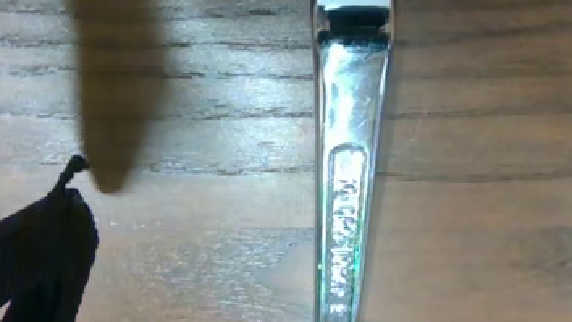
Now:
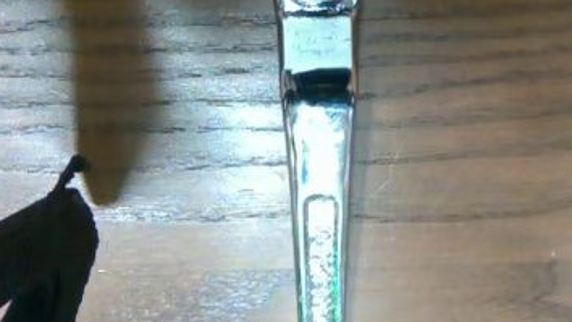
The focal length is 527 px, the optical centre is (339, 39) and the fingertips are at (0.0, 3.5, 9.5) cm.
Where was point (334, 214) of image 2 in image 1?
[362, 167]
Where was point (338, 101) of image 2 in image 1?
[374, 40]
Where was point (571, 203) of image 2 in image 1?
out of view
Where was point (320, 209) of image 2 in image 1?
[347, 162]
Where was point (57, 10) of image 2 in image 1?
out of view
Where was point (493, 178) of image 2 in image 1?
[524, 137]
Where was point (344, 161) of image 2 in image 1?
[376, 110]
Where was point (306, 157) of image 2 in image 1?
[335, 103]
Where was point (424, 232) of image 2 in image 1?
[449, 192]
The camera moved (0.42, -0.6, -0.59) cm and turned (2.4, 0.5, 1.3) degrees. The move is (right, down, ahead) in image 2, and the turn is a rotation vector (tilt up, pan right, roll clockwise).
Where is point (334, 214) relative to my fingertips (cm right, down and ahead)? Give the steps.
In image 1: (362, 167)
Lens distortion: small
With the camera's turn undone = (362, 167) rotated by (-2.4, -0.5, -1.3) degrees = (361, 190)
Parallax in x = 361 - 334 = 27 px
Pixels from centre = 361 - 339 = 22 px
Depth = (focal length * move right - pixels from centre * move ahead) / parallax = (527 * 0.42 - 22 * (-0.59)) / 27 = (221.34 - (-12.98)) / 27 = 234.32 / 27 = 8.7 cm
Right of the camera = (x - centre x) * depth / focal length = (334 - 339) * 8.7 / 527 = -0.1 cm
Down from the camera = (y - centre y) * depth / focal length = (214 - 39) * 8.7 / 527 = 2.9 cm
Offset = (right, down, depth) - fingertips = (-0.1, 2.9, 8.7) - (0.0, 3.5, 9.5) = (-0.1, -0.6, -0.8) cm
Would the fingertips close on that exact spot? yes
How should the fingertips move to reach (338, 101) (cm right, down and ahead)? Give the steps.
In image 1: (374, 40)
Lens distortion: small
With the camera's turn undone = (374, 40) rotated by (-2.4, -0.5, -1.3) degrees = (370, 61)
Parallax in y = 61 - 101 = -40 px
Pixels from centre = 61 - 39 = 22 px
Depth = (focal length * move down - pixels from centre * move ahead) / parallax = (527 * (-0.6) - 22 * (-0.59)) / (-40) = (-316.2 - (-12.98)) / (-40) = -303.22 / (-40) = 7.6 cm
Right of the camera = (x - centre x) * depth / focal length = (338 - 339) * 7.6 / 527 = 0.0 cm
Down from the camera = (y - centre y) * depth / focal length = (101 - 39) * 7.6 / 527 = 0.9 cm
Offset = (right, down, depth) - fingertips = (0.0, 0.9, 7.6) - (0.0, 3.5, 9.5) = (0.0, -2.6, -1.9) cm
Would the fingertips close on that exact spot? no
